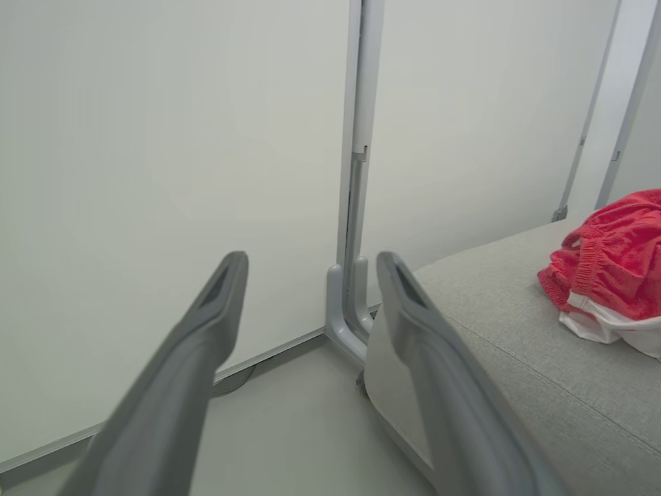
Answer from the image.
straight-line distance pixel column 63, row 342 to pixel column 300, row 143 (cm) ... 49.8
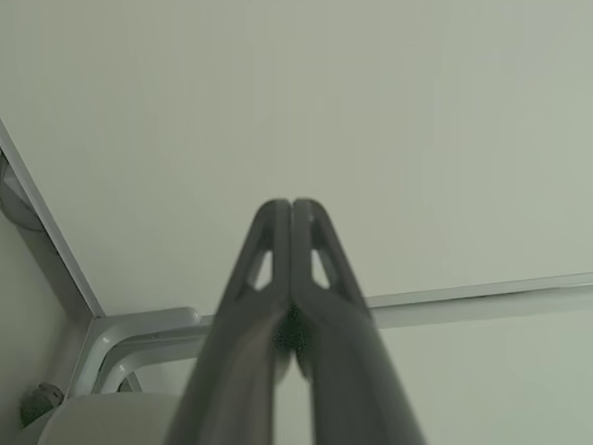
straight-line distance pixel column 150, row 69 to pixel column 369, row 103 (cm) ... 28.5
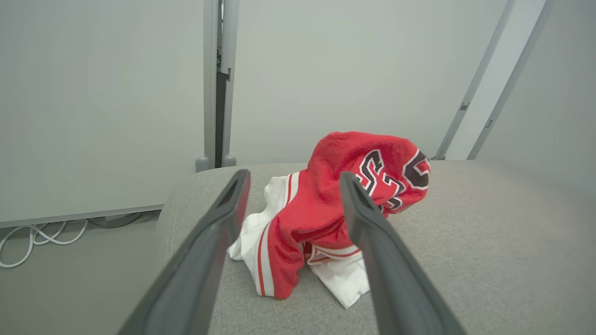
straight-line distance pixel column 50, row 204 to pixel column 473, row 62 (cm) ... 154.1
